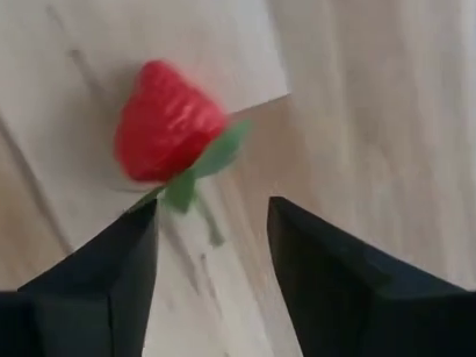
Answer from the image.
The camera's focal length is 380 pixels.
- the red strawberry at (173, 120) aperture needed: 3.1 cm
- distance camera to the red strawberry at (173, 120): 10.5 cm
